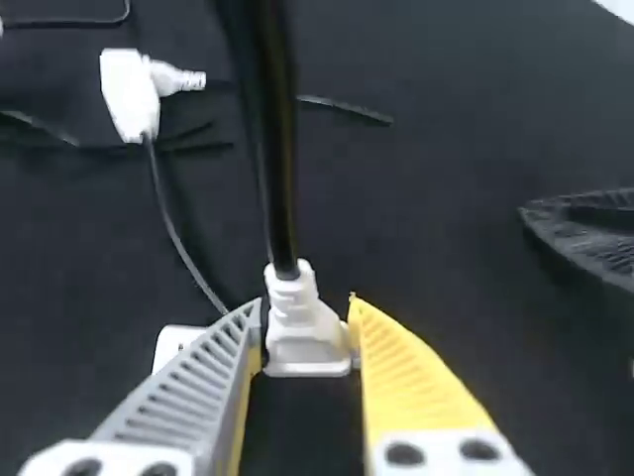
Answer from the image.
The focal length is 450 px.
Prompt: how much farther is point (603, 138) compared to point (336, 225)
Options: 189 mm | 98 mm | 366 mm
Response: 98 mm

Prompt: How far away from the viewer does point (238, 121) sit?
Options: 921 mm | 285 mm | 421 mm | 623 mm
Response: 285 mm

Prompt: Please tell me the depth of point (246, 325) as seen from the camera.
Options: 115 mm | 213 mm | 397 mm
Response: 115 mm

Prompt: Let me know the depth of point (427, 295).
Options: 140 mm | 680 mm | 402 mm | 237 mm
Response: 237 mm

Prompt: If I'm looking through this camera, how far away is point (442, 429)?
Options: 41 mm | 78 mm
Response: 78 mm

